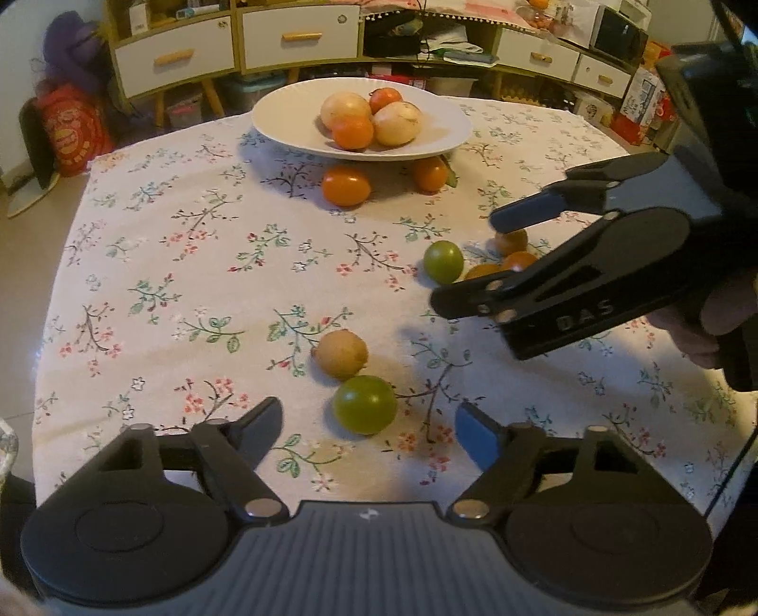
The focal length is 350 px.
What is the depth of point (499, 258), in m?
0.246
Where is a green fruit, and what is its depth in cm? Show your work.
Pixel: (364, 403)
Endpoints: (336, 417), (393, 392)
Size in pixels = √((393 - 336)² + (417 - 392)²) = 62 px
True size ≈ 2.8 cm
Depth = focal length · true size / size in pixels = 350 · 2.8 / 62 = 15.8 cm
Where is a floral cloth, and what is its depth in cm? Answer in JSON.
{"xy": [209, 264], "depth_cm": 22.0}
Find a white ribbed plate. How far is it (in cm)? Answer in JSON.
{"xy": [285, 114], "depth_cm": 29.9}
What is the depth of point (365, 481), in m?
0.153
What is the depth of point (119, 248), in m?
0.222
